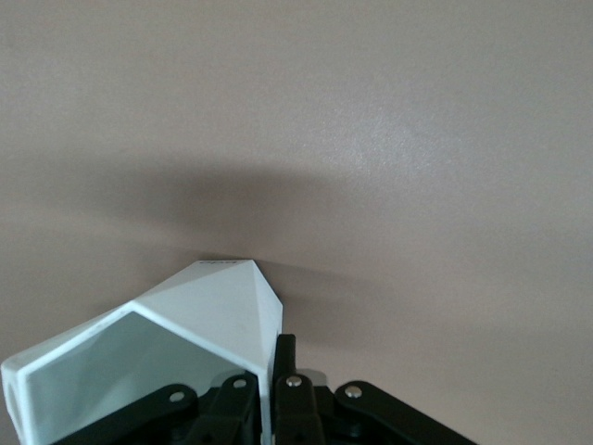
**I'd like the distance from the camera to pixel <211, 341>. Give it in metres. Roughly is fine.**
0.13 metres

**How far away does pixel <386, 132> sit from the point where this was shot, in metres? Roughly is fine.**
0.19 metres

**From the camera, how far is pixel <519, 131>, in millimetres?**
186 millimetres

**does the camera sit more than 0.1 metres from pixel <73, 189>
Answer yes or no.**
yes

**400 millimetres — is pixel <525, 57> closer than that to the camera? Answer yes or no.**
yes

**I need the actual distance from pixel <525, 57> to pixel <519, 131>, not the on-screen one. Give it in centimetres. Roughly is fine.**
4 centimetres

